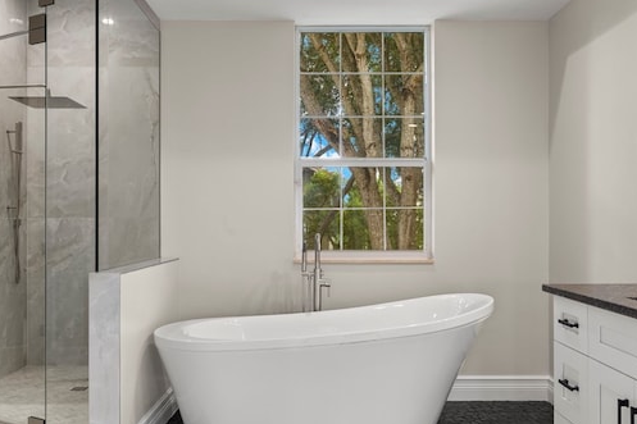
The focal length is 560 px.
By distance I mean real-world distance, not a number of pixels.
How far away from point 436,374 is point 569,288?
30.9 inches

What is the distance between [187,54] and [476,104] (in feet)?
6.23

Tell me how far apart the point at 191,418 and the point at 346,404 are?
74 cm

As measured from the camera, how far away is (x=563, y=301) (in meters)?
2.15

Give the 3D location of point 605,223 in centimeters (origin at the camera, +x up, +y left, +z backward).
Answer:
(-6, -148, -288)

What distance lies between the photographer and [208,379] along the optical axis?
2.51m

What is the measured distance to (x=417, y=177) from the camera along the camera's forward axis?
3.76 metres

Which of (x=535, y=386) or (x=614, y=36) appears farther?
(x=535, y=386)

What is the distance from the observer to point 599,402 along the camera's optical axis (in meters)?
1.85

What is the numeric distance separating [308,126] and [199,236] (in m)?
1.04

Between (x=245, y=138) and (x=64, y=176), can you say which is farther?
(x=245, y=138)

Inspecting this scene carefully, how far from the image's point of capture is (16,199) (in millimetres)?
2961

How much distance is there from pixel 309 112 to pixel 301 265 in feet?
3.45

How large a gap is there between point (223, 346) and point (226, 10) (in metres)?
2.10

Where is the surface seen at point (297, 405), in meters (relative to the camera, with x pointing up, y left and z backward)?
(-0.89, 0.09, -2.54)

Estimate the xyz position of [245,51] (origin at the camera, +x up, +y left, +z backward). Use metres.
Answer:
(1.04, 0.47, -3.62)

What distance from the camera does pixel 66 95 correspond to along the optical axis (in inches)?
116

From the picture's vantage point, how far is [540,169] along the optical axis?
11.8ft

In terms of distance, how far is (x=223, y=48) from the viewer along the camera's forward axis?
11.9 ft

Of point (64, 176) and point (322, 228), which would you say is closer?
point (64, 176)

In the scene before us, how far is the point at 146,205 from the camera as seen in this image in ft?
10.9
